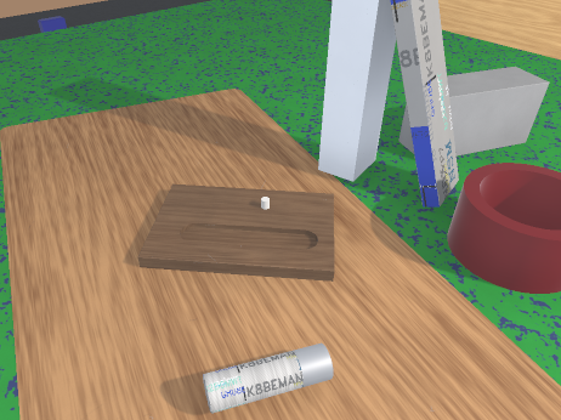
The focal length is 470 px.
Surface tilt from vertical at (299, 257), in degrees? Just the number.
90
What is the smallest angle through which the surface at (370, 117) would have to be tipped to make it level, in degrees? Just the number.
90
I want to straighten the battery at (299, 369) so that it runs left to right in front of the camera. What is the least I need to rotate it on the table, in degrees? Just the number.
19
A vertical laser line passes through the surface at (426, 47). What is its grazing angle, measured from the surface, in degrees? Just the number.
21
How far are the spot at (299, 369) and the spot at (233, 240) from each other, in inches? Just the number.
5.3
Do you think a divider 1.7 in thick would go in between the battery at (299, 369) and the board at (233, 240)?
Yes.
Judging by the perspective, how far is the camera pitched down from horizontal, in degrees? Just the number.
36
